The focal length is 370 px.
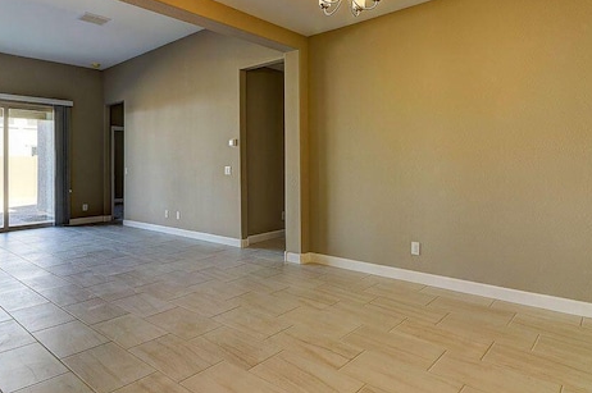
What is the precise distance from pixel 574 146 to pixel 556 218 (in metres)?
0.60

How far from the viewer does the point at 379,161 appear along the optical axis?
4023 mm

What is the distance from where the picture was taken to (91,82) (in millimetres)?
8207

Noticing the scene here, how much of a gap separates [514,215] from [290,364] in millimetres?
2278

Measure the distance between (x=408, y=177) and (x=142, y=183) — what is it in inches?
216

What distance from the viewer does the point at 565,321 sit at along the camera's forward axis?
2816mm

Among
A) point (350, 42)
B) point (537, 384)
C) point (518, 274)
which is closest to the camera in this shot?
point (537, 384)

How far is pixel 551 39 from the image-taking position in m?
2.83

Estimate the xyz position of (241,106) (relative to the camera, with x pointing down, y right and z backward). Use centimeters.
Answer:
(-135, -80, -546)

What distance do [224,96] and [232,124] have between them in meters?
0.48

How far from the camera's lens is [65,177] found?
26.0 feet

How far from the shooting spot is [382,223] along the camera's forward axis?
13.3 feet

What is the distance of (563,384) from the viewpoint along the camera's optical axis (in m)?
2.06

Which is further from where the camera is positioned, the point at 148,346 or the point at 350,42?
the point at 350,42

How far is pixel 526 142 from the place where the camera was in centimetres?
305

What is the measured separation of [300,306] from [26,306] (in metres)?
2.39

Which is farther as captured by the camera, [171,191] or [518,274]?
[171,191]

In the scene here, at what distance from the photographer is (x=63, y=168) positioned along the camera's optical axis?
789cm

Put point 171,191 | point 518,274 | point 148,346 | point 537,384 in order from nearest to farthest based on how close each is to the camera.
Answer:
point 537,384
point 148,346
point 518,274
point 171,191

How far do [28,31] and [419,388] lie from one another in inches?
283

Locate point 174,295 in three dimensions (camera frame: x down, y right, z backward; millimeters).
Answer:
(923, -1140, -3691)

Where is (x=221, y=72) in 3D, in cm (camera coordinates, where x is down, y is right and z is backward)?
(-194, -115, -567)
